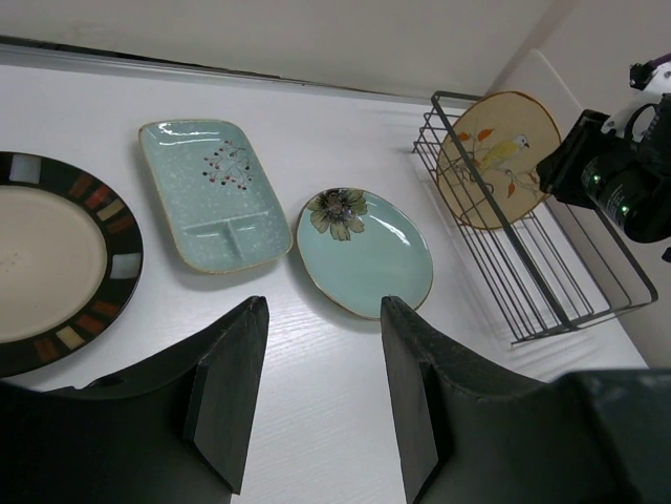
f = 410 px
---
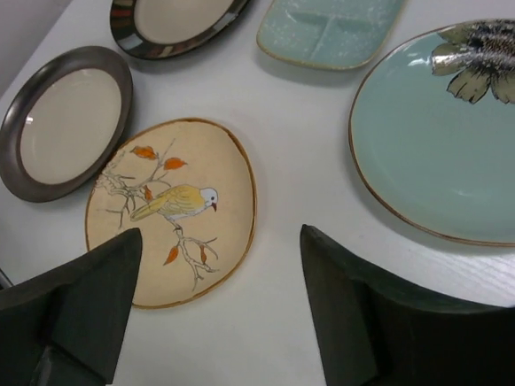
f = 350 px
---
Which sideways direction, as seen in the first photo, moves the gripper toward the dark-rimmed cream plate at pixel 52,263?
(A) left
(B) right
A
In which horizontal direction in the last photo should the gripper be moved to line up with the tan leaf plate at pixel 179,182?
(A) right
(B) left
B
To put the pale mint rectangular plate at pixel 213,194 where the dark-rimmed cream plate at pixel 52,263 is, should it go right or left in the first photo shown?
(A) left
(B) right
A
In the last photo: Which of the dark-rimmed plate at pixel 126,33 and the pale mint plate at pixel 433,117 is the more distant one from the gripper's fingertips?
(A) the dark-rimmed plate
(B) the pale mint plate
A
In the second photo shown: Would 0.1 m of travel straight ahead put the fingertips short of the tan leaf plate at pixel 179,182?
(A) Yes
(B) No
A
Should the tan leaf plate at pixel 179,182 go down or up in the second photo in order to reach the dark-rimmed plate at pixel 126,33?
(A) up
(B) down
A
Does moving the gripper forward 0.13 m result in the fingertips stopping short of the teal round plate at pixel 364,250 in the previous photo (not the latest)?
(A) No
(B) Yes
B
